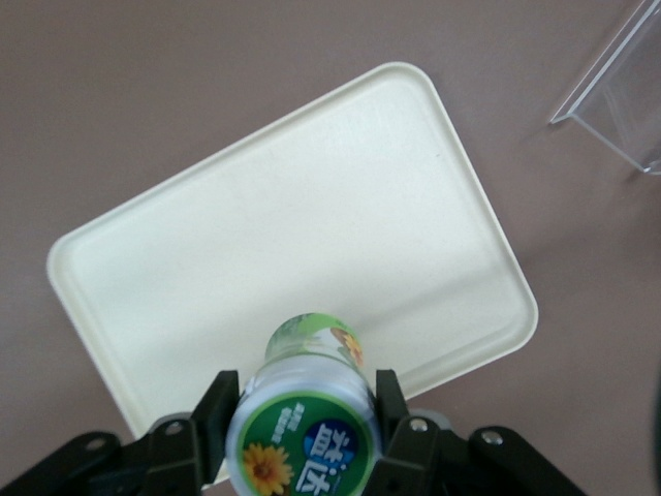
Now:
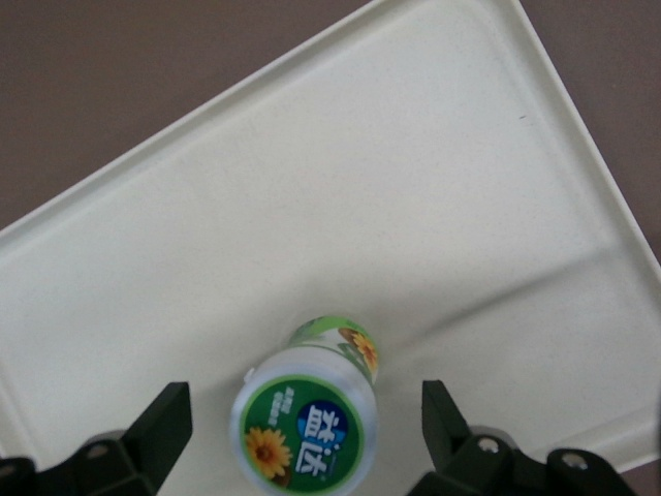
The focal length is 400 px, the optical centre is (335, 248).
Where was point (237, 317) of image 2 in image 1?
[259, 275]
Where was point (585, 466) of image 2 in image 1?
on the gripper
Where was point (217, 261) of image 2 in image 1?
[247, 239]
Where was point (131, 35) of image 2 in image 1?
[191, 89]
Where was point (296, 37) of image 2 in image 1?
[301, 98]
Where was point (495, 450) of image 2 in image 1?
on the gripper
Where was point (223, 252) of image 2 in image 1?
[251, 233]
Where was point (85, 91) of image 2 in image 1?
[157, 124]
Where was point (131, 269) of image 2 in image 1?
[188, 243]
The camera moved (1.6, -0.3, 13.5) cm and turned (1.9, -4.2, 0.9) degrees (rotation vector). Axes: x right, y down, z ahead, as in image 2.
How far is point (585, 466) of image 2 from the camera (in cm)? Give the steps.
Same point in image 1: it moves with the camera, so can't triangulate
Estimated depth ≈ 8.7 cm
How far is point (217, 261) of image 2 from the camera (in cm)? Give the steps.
Same point in image 1: (247, 239)
Lens distortion: small
Corrected for the turn = (247, 239) rotated by (-1.9, 4.2, -0.9) degrees = (277, 253)
Parallax in x = 277 - 217 = 60 px
Pixels from centre = 277 - 335 = -58 px
Depth = (focal length * move right - pixels from centre * move ahead) / parallax = (400 * 1.6 - (-58) * 13.5) / 60 = (640 - (-783)) / 60 = 1423 / 60 = 23.7 cm
